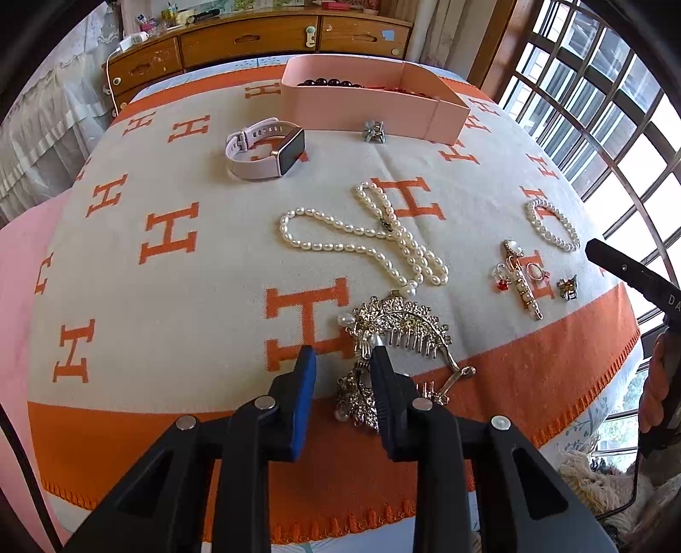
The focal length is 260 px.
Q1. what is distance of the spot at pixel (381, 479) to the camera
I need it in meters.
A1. From where the picture was taken, the spot at pixel (381, 479) is about 0.105 m away.

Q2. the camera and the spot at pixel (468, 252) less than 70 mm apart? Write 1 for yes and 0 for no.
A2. 0

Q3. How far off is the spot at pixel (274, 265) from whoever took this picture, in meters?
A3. In camera coordinates, the spot at pixel (274, 265) has a depth of 0.148 m.

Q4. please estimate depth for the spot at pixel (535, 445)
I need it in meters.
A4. Seen from the camera, the spot at pixel (535, 445) lies at a depth of 0.112 m.

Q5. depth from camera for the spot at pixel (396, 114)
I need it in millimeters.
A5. In camera coordinates, the spot at pixel (396, 114) has a depth of 197 mm.

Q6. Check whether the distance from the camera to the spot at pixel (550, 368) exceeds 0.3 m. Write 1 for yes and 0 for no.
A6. 0

